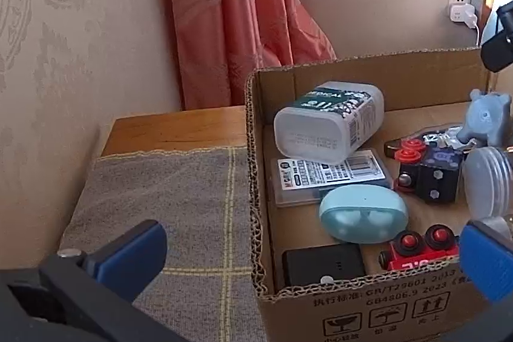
Looking at the image, the pale blue round case at (x=356, y=212) is positioned relative to the cardboard box at (x=383, y=308) in this vertical direction: up.
Centring the cardboard box at (x=383, y=308) horizontally in the photo means moving it to the left.
